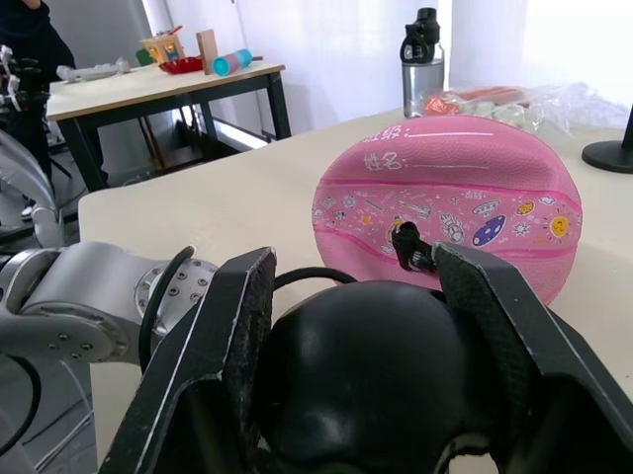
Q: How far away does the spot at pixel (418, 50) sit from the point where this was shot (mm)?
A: 716
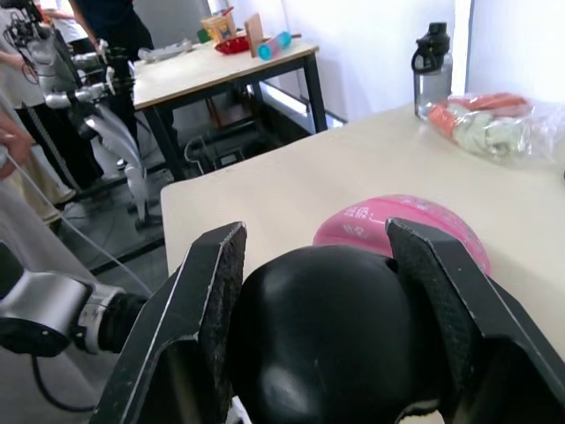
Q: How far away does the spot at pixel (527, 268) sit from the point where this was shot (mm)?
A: 423
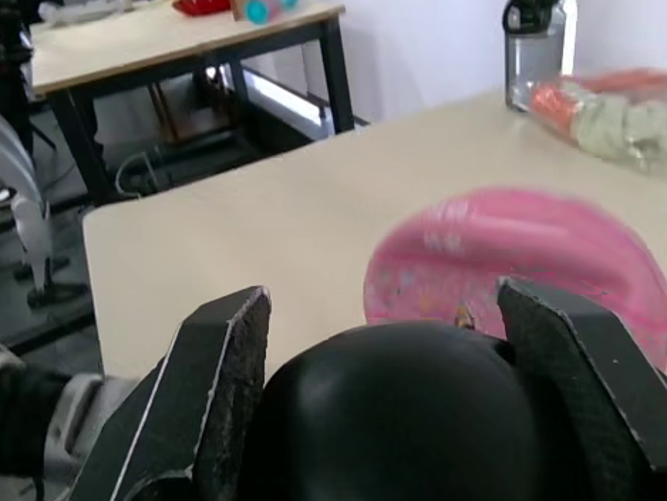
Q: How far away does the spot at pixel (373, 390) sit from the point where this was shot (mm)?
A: 71
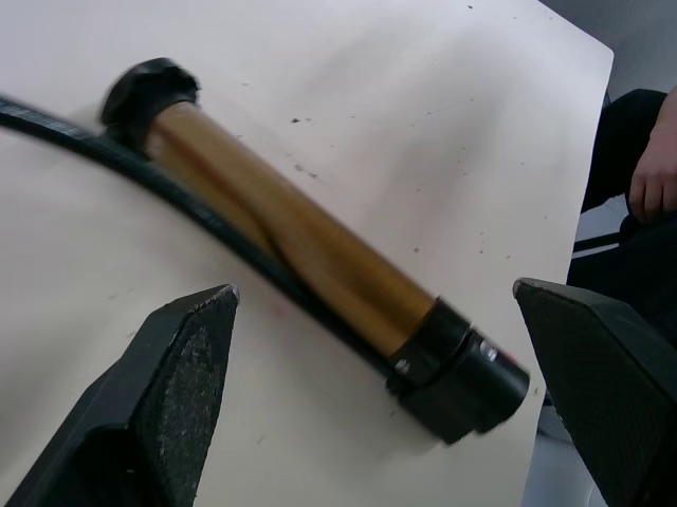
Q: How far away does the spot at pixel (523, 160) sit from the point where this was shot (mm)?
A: 294
